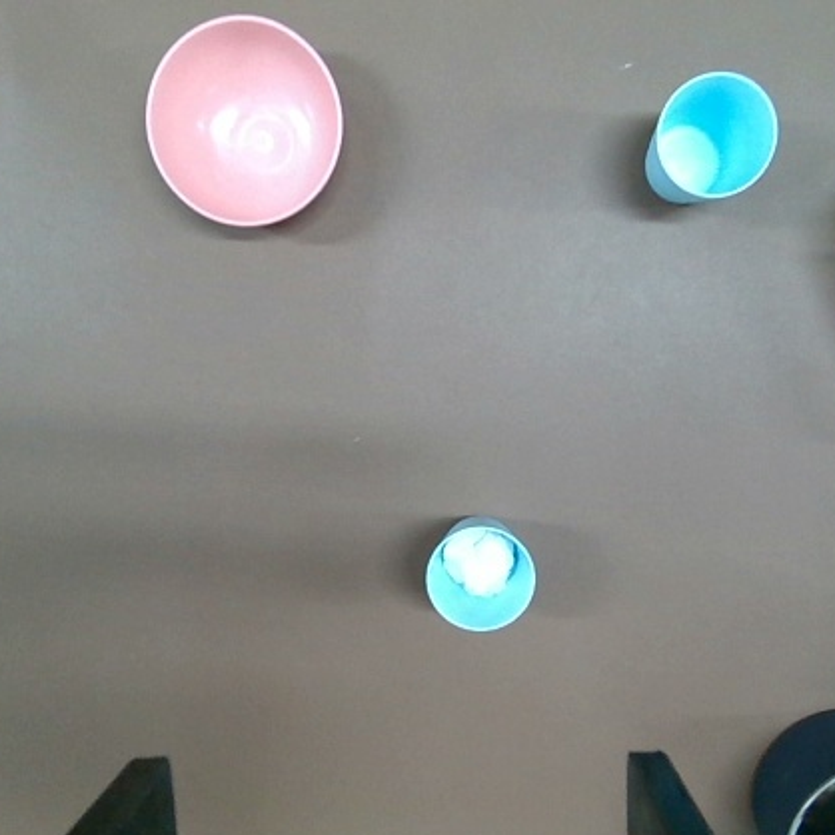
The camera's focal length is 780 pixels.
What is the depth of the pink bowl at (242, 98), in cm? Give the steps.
True span ≈ 13.5 cm
Edges: (146, 121), (342, 121)
Span in the image = 342 - 146 = 196 px
Depth = focal length * true span / span in the image = 780 * 13.5 / 196 = 53.7 cm
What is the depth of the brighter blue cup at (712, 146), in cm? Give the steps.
True span ≈ 8.4 cm
Edges: (712, 72), (712, 198)
Span in the image = 198 - 72 = 126 px
Depth = focal length * true span / span in the image = 780 * 8.4 / 126 = 52.0 cm
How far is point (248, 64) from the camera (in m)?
0.540
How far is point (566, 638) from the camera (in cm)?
63.7
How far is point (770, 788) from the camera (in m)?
0.621
